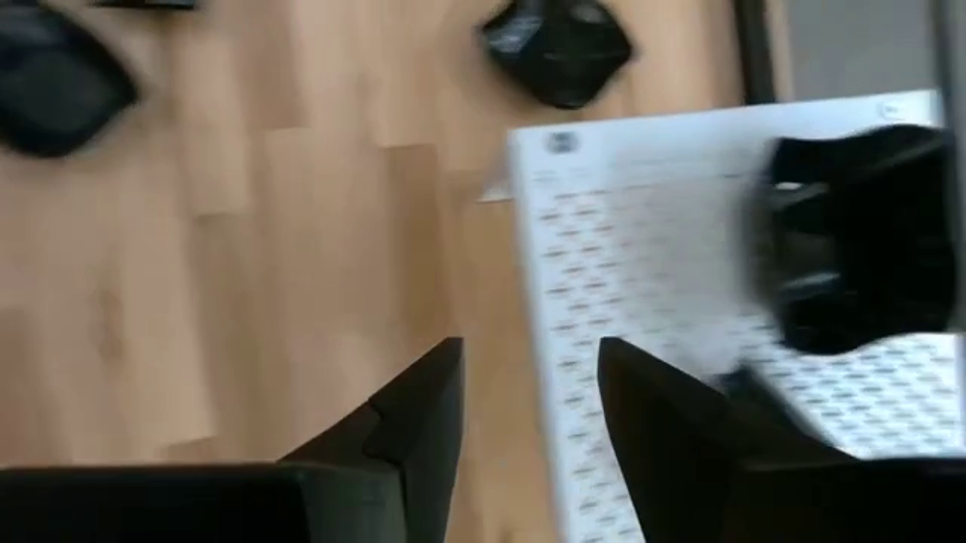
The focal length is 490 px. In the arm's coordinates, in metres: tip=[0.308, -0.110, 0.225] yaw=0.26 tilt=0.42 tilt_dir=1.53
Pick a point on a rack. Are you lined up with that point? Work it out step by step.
Rack: at (649, 228)
Going straight down, the gripper lands at: (465, 309)
Gap right in the image: about 0.070 m
Gap up in the image: about 0.041 m
Image right, in the arm's axes = (cos(yaw), sin(yaw)) = (cos(0.26), sin(0.26)) = (0.966, 0.257)
Image up, in the arm's axes = (-sin(yaw), cos(yaw)) = (-0.257, 0.966)
Move = gap right * image right + gap up * image up = 0.070 * (0.966, 0.257) + 0.041 * (-0.257, 0.966) = (0.057, 0.058) m
Target = tip + move = (0.308, -0.110) + (0.057, 0.058) = (0.365, -0.052) m
Distance to move = sqrt(0.057^2 + 0.058^2) = 0.081 m
Lined up (within 0.02 m)? 0.081 >= 0.02, so no
